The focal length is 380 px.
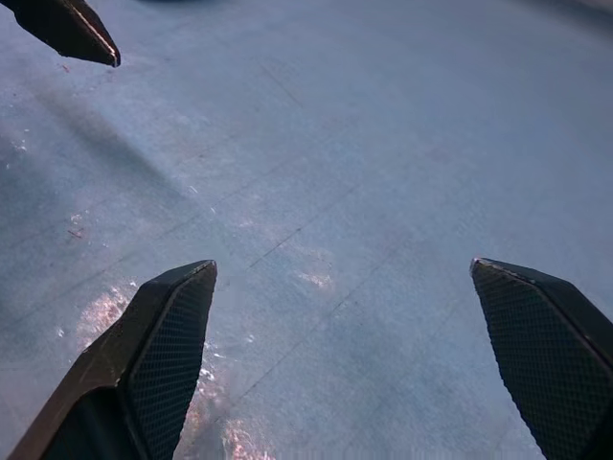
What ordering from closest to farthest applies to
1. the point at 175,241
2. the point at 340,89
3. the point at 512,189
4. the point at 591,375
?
1. the point at 591,375
2. the point at 175,241
3. the point at 512,189
4. the point at 340,89

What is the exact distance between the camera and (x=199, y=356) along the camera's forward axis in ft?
0.296

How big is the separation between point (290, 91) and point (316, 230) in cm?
13.0

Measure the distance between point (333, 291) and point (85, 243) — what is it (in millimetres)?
116

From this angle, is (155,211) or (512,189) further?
(512,189)

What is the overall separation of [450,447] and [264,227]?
12.1cm

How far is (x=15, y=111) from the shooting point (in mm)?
222

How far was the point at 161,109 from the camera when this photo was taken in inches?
9.46

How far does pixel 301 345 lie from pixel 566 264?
0.497 feet

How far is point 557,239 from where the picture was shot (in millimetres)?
211

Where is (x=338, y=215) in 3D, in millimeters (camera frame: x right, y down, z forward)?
(20, -8, 201)

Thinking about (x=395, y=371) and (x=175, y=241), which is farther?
(x=175, y=241)

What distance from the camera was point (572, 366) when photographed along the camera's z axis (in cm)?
6.5

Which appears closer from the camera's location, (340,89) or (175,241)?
(175,241)

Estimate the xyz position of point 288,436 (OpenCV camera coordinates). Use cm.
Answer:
(-0.4, 7.3, 13.2)

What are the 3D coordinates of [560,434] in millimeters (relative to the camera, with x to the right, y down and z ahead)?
(47, 37, 67)

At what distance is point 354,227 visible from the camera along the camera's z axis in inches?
7.76

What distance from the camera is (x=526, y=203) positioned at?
0.227 m

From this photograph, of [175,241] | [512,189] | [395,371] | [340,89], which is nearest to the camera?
[395,371]

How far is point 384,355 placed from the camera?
0.154 meters

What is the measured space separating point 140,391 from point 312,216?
5.68 inches

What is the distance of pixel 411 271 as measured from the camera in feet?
0.600

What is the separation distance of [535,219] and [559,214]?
0.020 meters
